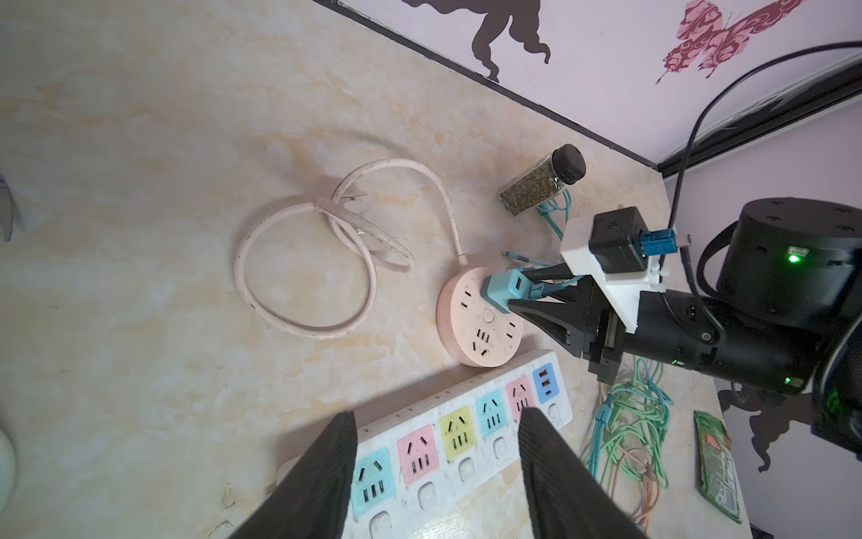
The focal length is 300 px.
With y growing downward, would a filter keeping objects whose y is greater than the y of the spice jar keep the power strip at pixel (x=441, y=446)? Yes
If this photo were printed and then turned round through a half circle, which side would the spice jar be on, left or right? Left
